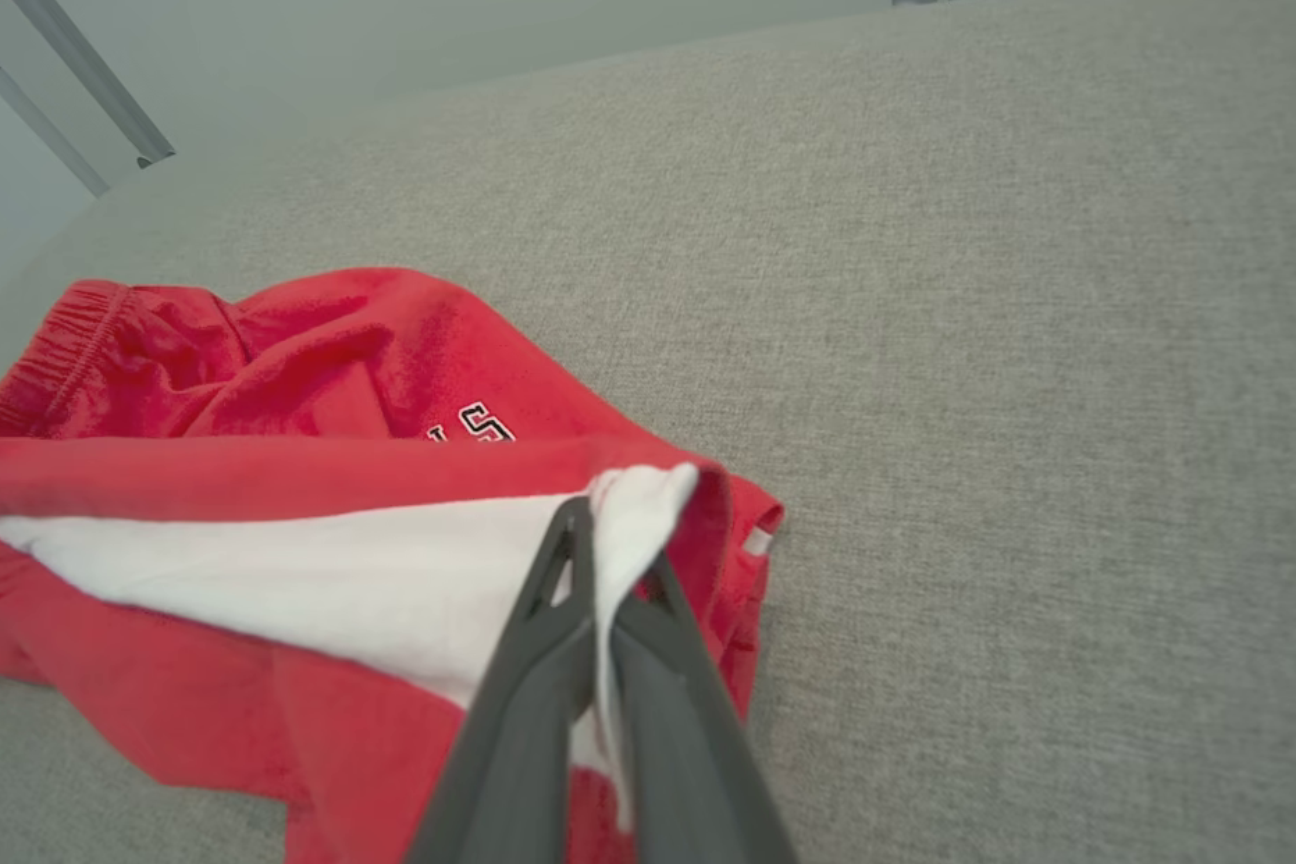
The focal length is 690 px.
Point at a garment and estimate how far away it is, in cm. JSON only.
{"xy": [213, 536], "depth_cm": 16.1}
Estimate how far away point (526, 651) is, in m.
0.075
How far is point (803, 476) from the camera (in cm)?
17.1
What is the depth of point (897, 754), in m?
0.134
